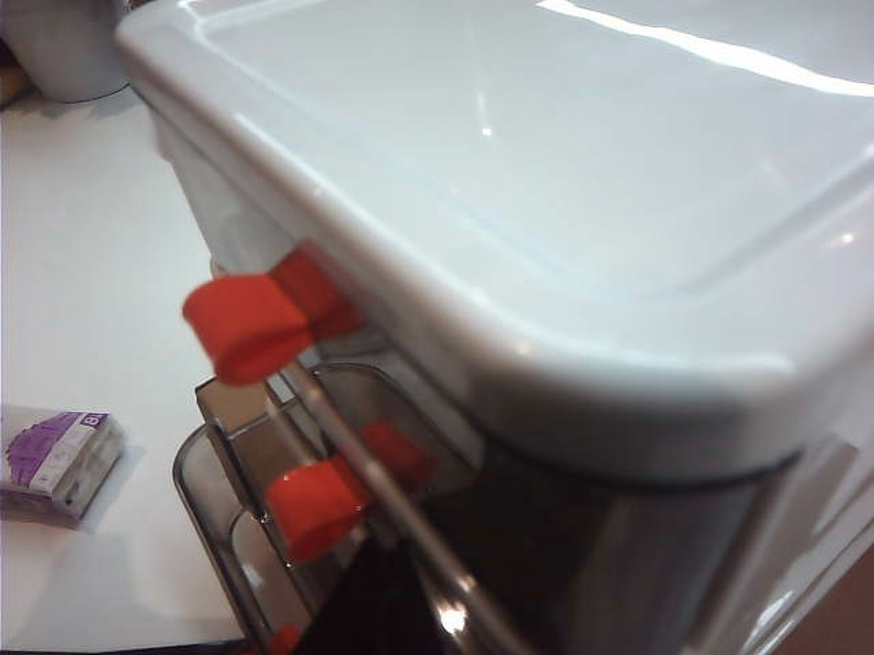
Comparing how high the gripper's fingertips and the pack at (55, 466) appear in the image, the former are lower.
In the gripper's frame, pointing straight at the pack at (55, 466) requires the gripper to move down.
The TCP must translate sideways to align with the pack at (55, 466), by 0.189 metres left.
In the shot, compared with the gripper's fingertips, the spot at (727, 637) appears lower.
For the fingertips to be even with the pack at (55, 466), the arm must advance 0.162 metres.
